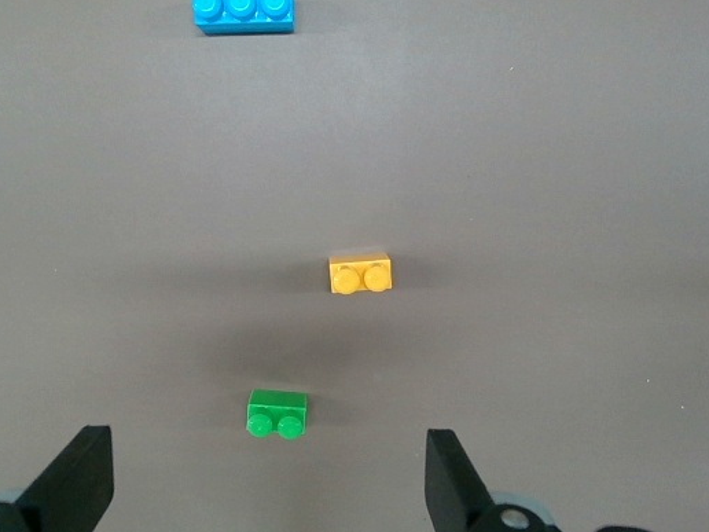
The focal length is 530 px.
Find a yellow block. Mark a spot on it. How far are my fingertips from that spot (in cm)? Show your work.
Where the fingertips would meet: pixel (271, 441), depth ~ 16.4 cm
Yellow block: pixel (353, 274), depth ~ 53.8 cm
Forward = object depth - fingertip depth = 53.8 - 16.4 = 37.4 cm
Right of the fingertips ~ 5.9 cm
Down from the fingertips ~ -2.7 cm
Total distance = sqrt(forward**2 + right**2 + down**2) = sqrt(37.4**2 + 5.9**2 + (-2.7)**2) = 38.0 cm
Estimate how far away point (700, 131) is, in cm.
55.6
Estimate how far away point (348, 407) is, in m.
0.610
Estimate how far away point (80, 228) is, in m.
0.579
